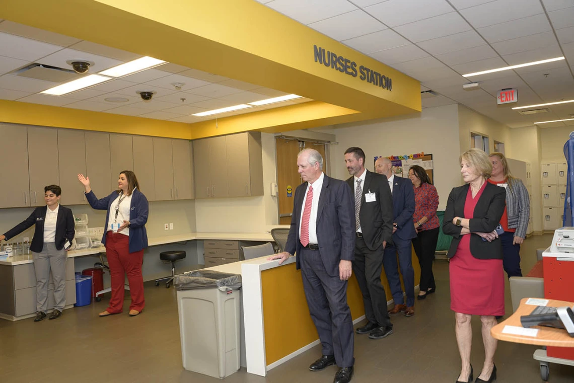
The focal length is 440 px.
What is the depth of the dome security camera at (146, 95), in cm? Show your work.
Endpoints: (137, 93), (154, 93)
Physical span ≈ 23.2 cm
Apparent span = 154 - 137 = 17 px
Distance = focal length · physical span / apparent span = 440 · 23.2 / 17 = 600.5 cm
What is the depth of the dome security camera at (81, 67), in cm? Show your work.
Endpoints: (66, 62), (93, 65)
Physical span ≈ 28.3 cm
Apparent span = √((93 - 66)² + (65 - 62)²) = 27 px
Distance = focal length · physical span / apparent span = 440 · 28.3 / 27 = 461.2 cm
